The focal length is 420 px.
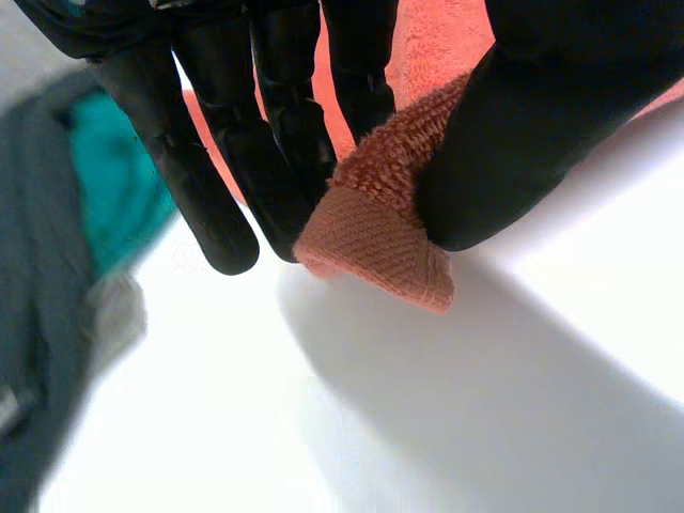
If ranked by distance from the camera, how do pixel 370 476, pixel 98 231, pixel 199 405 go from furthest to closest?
pixel 98 231 → pixel 199 405 → pixel 370 476

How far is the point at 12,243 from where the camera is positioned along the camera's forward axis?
290 mm

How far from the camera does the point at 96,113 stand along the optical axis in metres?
0.34

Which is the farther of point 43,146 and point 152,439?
point 43,146

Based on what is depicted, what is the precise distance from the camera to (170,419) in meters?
0.25

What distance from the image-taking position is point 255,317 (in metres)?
0.26

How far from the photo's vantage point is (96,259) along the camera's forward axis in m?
0.30

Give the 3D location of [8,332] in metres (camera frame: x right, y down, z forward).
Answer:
(-0.225, 0.049, 0.279)

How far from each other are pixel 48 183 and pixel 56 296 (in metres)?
0.08

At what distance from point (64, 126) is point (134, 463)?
0.831 feet

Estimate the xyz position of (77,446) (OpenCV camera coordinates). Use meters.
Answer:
(-0.169, 0.118, 0.264)

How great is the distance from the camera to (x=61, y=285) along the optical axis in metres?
0.29

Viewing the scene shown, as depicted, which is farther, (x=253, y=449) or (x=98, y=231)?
(x=98, y=231)

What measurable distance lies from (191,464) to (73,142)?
0.25 metres

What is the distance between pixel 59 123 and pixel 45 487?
0.26m

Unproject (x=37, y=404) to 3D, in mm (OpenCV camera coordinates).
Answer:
(-198, 94, 269)

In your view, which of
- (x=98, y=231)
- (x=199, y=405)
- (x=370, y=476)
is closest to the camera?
(x=370, y=476)

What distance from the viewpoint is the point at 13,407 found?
0.27m

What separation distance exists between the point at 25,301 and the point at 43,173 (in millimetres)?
93

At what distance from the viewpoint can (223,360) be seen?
0.26 meters

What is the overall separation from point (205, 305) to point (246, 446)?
94 mm

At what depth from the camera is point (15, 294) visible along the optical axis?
0.939ft
